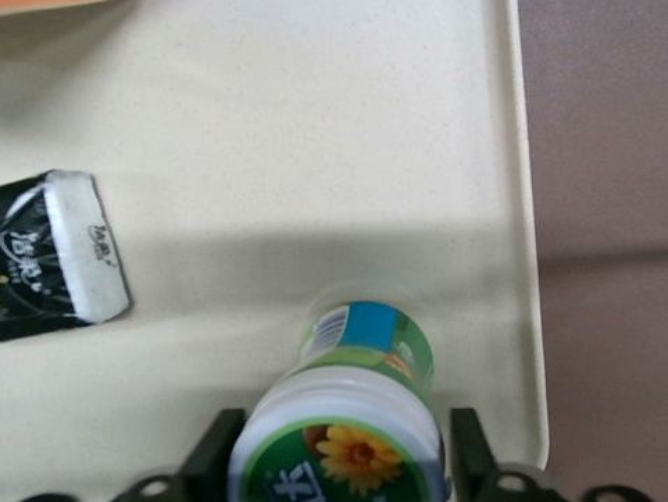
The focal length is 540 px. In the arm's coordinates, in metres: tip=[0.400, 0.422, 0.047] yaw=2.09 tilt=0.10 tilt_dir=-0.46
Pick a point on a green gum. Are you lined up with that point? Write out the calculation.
Green gum: at (336, 494)
Going straight down, the gripper lands at: (351, 428)
Error right in the image ≈ 0.000 m
Error up in the image ≈ 0.000 m
Image right, in the arm's axes = (cos(yaw), sin(yaw)) = (cos(2.09), sin(2.09)) = (-0.496, 0.868)
Image up, in the arm's axes = (-sin(yaw), cos(yaw)) = (-0.868, -0.496)
Move = error right * image right + error up * image up = 0.000 * (-0.496, 0.868) + 0.000 * (-0.868, -0.496) = (0.000, 0.000) m
Target = tip + move = (0.400, 0.422) + (0.000, 0.000) = (0.400, 0.422) m
Length of the move = sqrt(0.000^2 + 0.000^2) = 0.000 m
Lined up (within 0.02 m)? 0.000 < 0.02, so yes
